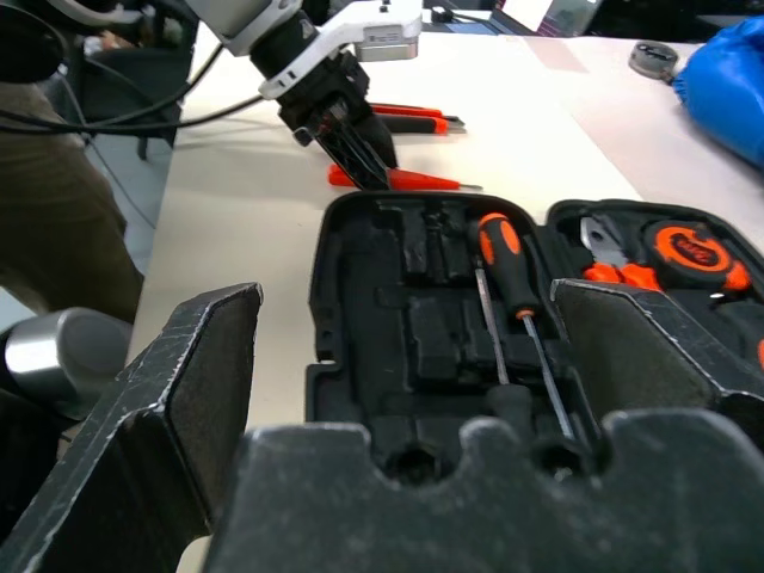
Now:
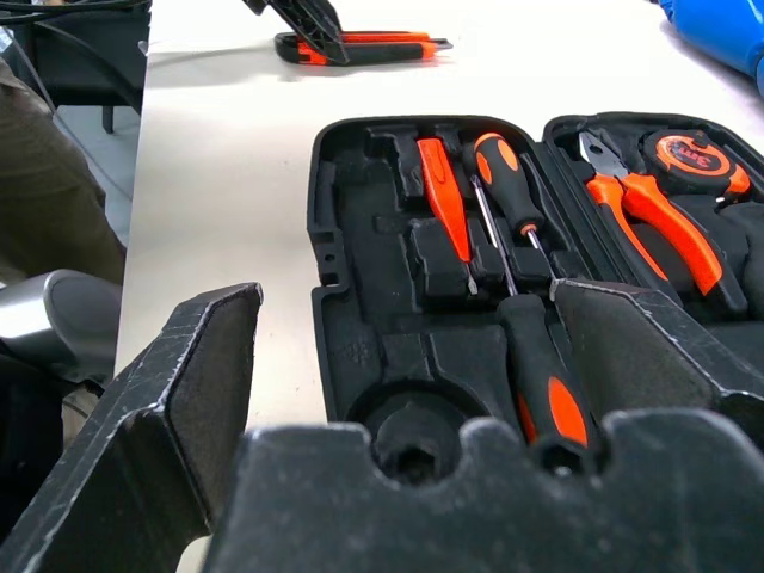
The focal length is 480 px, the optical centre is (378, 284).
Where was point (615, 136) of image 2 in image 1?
[617, 223]
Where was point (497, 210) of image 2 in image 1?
[495, 292]
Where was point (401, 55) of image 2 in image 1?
[413, 128]
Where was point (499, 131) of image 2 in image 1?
[504, 212]
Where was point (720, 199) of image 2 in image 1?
[716, 296]
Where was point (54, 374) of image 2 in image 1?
[56, 411]
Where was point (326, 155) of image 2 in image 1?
[335, 227]
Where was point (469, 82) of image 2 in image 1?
[481, 157]
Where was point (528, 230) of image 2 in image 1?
[523, 316]
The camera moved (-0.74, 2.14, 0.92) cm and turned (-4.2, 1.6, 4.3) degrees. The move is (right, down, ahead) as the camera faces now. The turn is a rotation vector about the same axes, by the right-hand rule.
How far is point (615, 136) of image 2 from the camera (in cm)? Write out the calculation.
In image 1: (617, 223)
Lens distortion: small
Corrected for the turn = (617, 223) rotated by (4.2, -1.6, -4.3) degrees = (597, 171)
Shift in y = 171 − 136 = 35 px
Pixels from centre = 171 − 284 = -113 px
Depth = (focal length × move down − pixels from centre × move ahead) / shift = (480 × 2.14 − (-113) × 0.92) / 35 = (1027.2 − (-103.96)) / 35 = 1131.16 / 35 = 32.3 cm
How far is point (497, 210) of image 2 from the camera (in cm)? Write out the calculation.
In image 1: (495, 292)
Lens distortion: small
Corrected for the turn = (495, 292) rotated by (4.2, -1.6, -4.3) degrees = (480, 249)
Shift in y = 249 − 210 = 39 px
Pixels from centre = 249 − 284 = -35 px
Depth = (focal length × move down − pixels from centre × move ahead) / shift = (480 × 2.14 − (-35) × 0.92) / 39 = (1027.2 − (-32.2)) / 39 = 1059.4 / 39 = 27.2 cm
